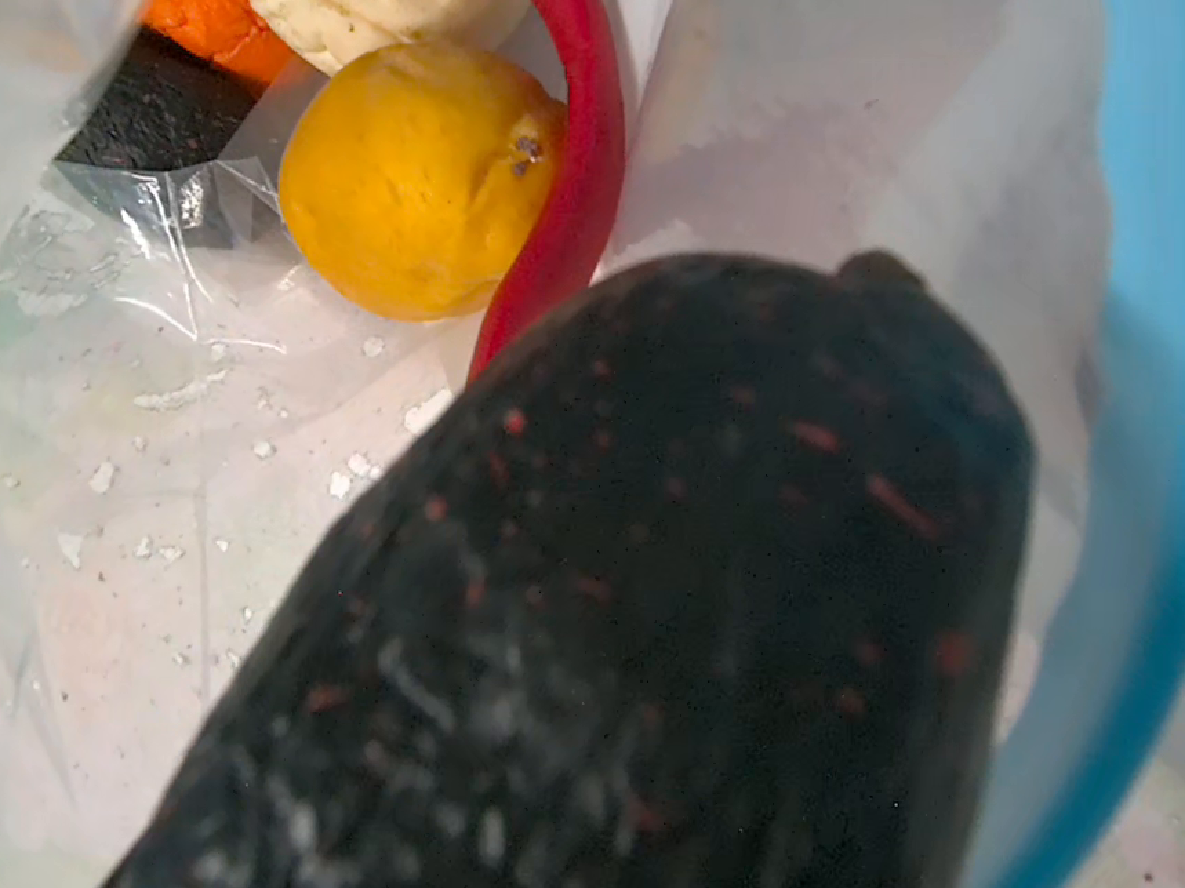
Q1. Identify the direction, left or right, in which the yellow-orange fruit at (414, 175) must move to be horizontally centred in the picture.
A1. Right

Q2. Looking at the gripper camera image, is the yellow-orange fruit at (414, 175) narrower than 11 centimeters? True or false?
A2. True

